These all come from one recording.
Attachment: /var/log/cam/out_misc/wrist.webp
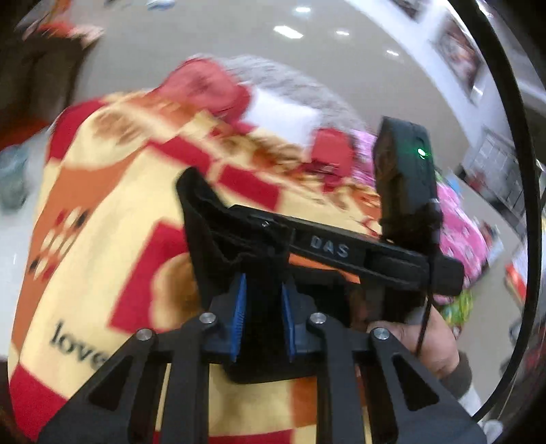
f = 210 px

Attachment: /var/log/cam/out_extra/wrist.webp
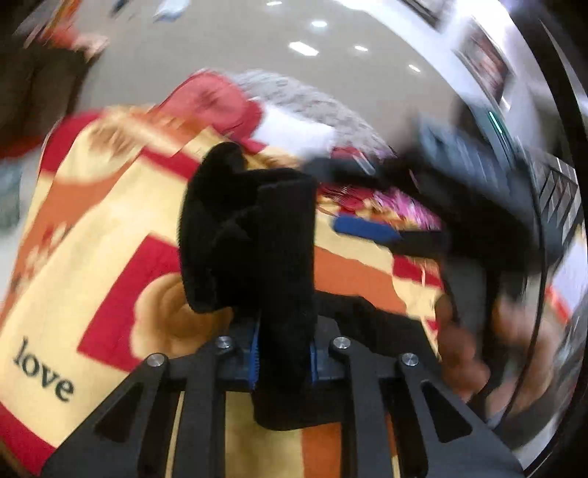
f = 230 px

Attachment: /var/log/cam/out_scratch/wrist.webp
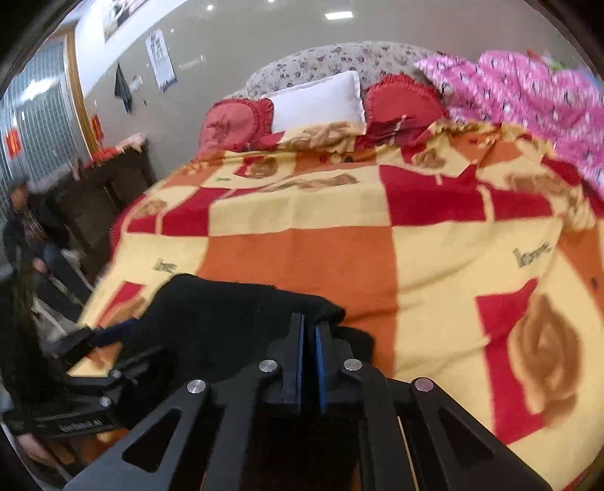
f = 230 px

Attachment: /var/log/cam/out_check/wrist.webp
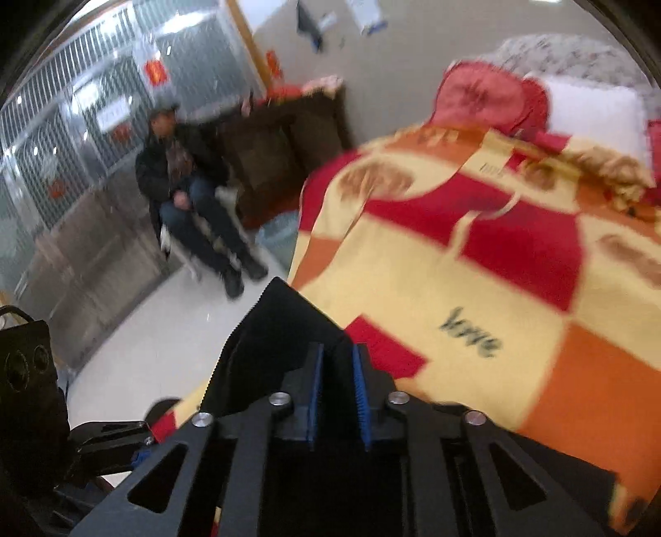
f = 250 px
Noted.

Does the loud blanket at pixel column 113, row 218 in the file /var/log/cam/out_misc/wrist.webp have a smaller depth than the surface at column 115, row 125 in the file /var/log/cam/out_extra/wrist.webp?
yep
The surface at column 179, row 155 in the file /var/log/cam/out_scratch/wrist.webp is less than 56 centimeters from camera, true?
nope
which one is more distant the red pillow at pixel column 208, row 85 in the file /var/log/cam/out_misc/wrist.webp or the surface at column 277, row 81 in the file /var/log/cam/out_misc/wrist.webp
the surface at column 277, row 81 in the file /var/log/cam/out_misc/wrist.webp
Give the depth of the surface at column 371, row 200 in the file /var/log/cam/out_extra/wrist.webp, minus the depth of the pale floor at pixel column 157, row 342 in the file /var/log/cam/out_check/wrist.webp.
-37.8 centimeters
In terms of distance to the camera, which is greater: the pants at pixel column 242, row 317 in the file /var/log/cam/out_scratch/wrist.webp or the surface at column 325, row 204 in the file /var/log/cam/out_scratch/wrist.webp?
the surface at column 325, row 204 in the file /var/log/cam/out_scratch/wrist.webp
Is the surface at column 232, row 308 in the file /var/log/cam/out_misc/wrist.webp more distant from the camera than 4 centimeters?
yep
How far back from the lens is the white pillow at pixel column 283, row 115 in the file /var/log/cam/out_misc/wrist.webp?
roughly 81.3 centimeters
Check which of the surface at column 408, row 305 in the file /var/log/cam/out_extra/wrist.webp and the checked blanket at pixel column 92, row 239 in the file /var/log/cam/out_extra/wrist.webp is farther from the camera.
the surface at column 408, row 305 in the file /var/log/cam/out_extra/wrist.webp
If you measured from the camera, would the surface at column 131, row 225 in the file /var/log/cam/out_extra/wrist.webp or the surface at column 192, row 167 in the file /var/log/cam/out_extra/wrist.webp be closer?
the surface at column 131, row 225 in the file /var/log/cam/out_extra/wrist.webp
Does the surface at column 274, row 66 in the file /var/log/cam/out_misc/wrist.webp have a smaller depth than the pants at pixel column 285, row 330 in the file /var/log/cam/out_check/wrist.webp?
nope
